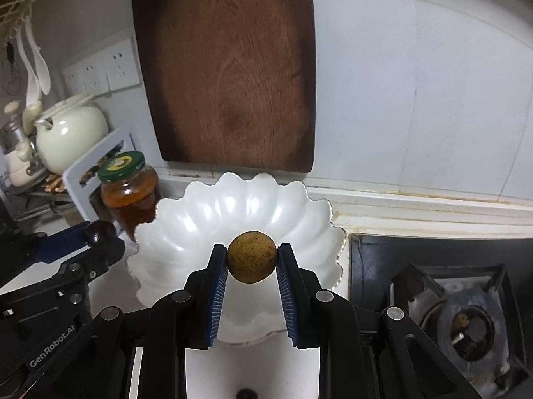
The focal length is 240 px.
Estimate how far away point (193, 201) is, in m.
0.39
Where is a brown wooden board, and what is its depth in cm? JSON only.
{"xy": [223, 9], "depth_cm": 24.4}
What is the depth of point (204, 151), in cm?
38.4
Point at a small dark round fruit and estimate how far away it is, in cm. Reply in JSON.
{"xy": [251, 254], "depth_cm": 10.9}
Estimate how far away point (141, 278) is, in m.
0.27
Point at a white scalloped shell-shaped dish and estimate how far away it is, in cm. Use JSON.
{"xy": [177, 244], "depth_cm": 35.8}
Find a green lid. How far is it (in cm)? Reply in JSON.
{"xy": [123, 165], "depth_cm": 32.7}
